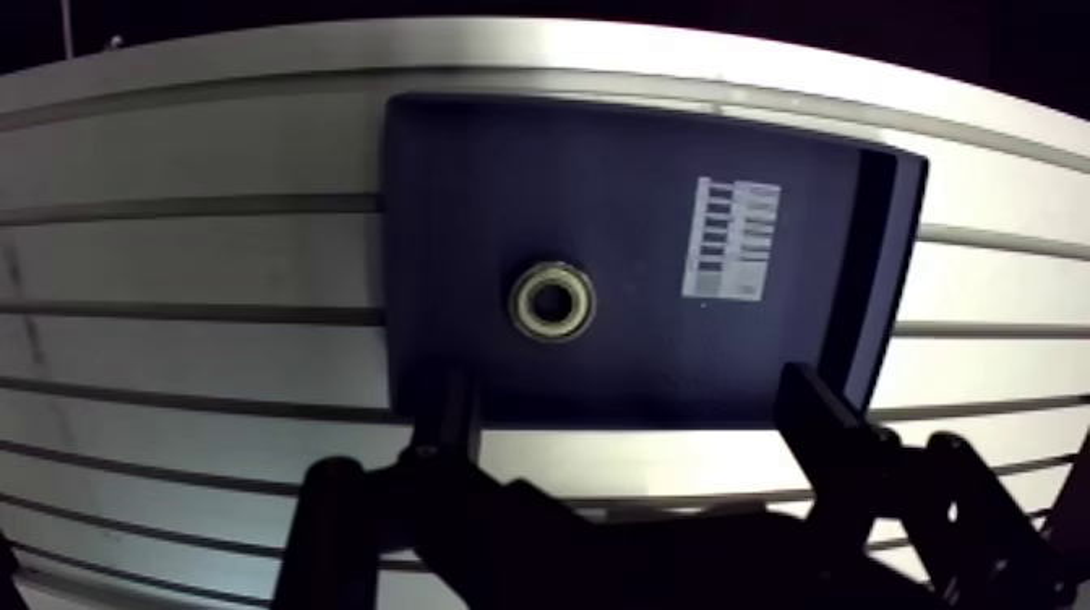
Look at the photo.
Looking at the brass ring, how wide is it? 33 millimetres
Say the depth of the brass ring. 238 millimetres
